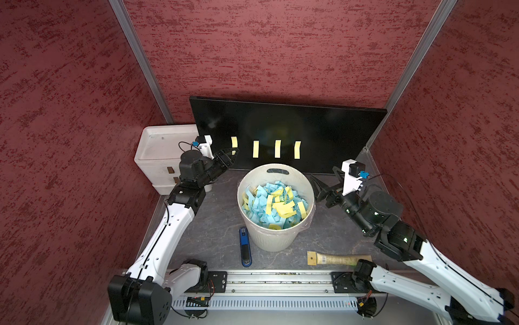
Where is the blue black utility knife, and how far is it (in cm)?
(244, 239), 83.0 cm
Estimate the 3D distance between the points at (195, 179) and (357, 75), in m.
0.868
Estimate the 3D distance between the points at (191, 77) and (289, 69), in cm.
47.0
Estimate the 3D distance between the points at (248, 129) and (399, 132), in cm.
76.8
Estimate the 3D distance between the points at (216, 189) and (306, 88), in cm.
68.9
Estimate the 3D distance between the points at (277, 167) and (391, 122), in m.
0.736
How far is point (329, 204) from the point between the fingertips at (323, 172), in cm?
10.8
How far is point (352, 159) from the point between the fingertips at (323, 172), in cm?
11.4
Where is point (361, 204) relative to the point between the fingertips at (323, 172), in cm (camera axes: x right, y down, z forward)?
6.7, 7.7, -10.4
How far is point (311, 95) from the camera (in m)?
1.010
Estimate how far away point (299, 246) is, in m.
0.843
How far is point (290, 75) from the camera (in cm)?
93.0
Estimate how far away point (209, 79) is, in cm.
94.4
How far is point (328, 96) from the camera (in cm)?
101.7
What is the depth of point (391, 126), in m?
1.054
